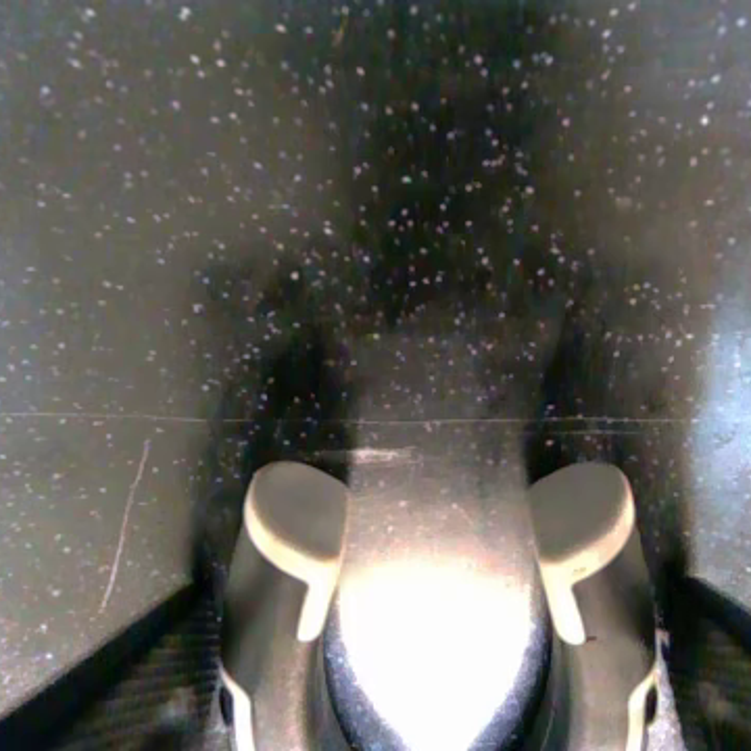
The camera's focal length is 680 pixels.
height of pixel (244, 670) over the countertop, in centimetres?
1.7 cm.
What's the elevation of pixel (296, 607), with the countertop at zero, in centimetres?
1.7 cm.
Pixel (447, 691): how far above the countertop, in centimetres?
0.0 cm.
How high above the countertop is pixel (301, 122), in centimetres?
0.0 cm.
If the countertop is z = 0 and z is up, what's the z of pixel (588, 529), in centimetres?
1.6 cm.
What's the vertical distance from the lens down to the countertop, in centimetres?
7.6 cm.
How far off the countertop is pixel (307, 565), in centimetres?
1.7 cm.
